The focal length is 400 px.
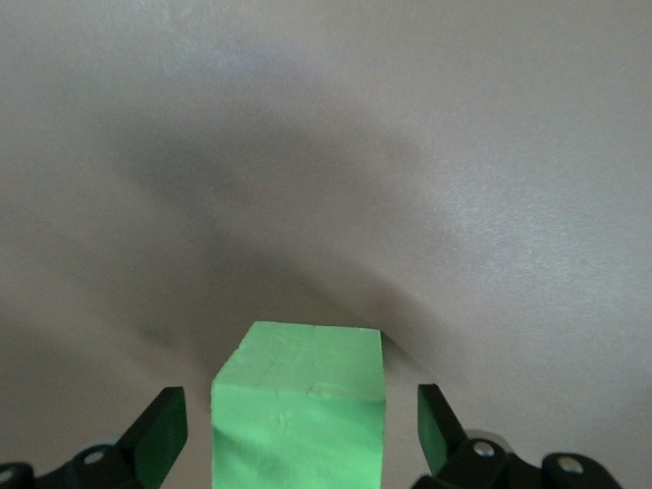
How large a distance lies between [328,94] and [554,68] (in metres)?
0.092

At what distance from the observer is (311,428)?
0.127m

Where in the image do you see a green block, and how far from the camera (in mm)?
(301,408), 127 mm

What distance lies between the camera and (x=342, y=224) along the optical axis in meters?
0.176

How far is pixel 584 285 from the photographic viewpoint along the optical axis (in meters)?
0.170

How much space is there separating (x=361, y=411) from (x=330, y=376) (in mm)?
17

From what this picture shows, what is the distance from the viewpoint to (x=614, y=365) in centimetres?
17.4

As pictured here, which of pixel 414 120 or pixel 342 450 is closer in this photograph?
pixel 342 450

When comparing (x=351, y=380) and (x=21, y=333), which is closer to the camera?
(x=351, y=380)

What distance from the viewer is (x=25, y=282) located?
0.649 feet

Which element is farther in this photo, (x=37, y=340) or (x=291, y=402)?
(x=37, y=340)

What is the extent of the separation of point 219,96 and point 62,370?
0.162m

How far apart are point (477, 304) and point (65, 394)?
0.701ft

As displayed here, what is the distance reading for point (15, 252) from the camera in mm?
196

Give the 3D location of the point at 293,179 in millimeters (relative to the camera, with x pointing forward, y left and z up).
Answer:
(175, 15, 29)

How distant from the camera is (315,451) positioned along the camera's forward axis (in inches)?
5.05

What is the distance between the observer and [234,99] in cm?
17.2

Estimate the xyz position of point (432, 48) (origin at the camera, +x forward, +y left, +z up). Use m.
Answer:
(0.161, -0.043, 0.081)
